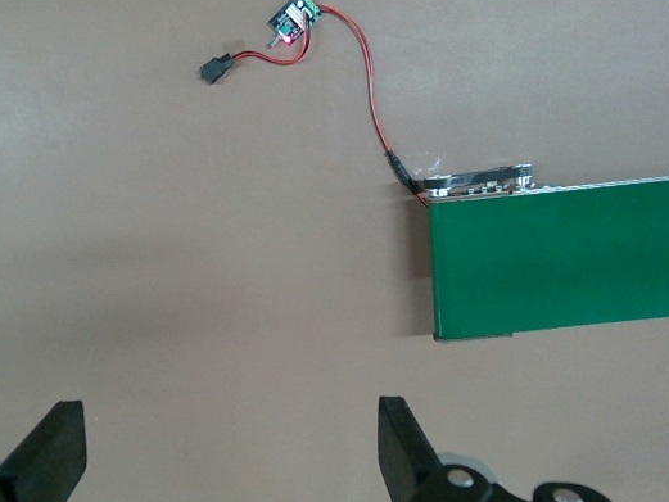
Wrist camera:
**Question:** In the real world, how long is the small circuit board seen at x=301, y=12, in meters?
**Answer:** 0.062

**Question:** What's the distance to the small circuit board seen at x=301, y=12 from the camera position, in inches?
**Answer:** 21.2

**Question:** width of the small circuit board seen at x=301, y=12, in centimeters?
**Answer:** 3.6

